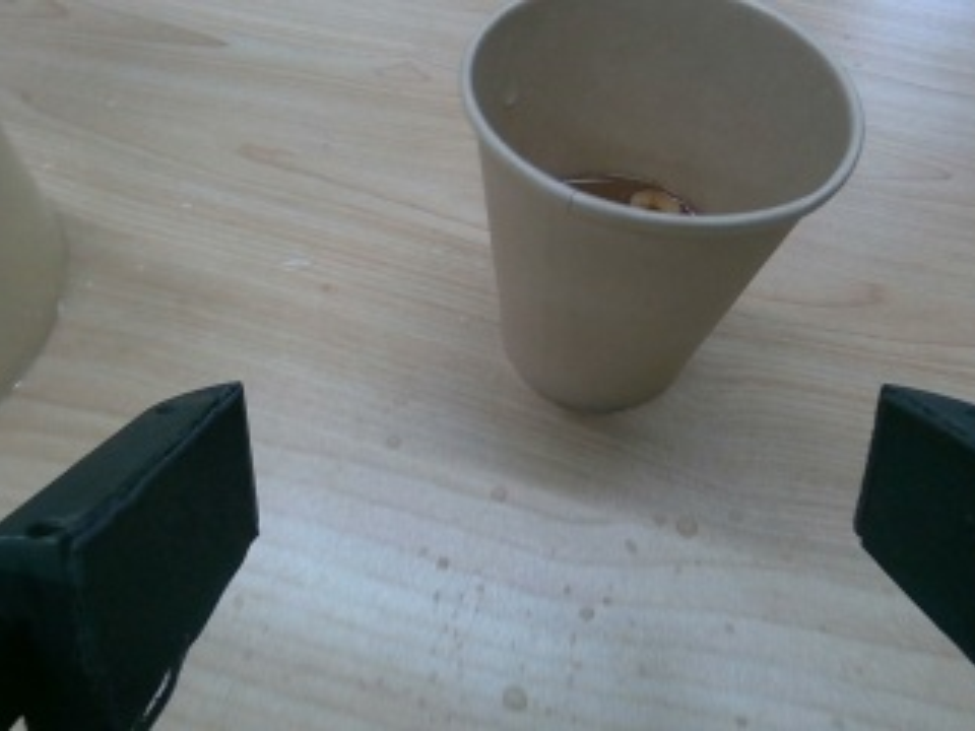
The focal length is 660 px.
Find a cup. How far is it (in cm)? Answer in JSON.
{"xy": [677, 95], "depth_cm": 16.6}
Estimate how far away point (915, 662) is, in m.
0.148
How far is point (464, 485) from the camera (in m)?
0.168
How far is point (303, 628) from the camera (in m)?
0.150
